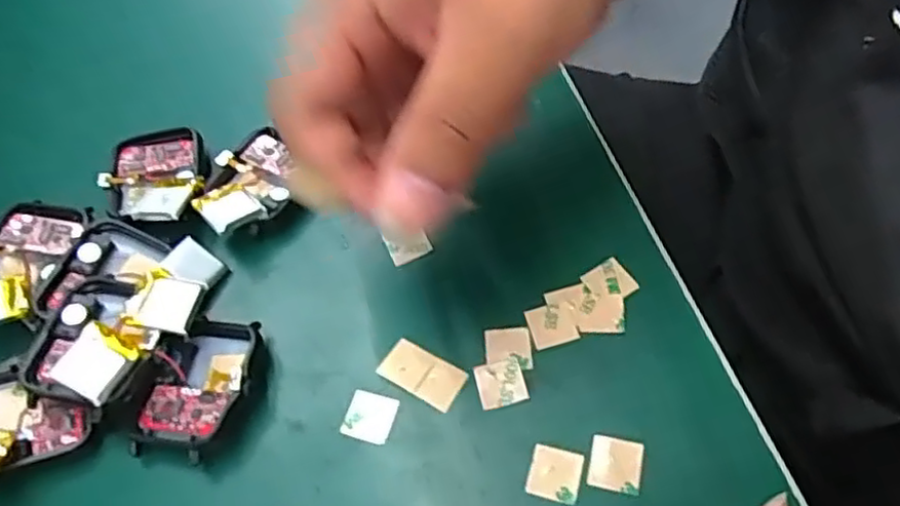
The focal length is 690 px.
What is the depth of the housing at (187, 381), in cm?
22.9
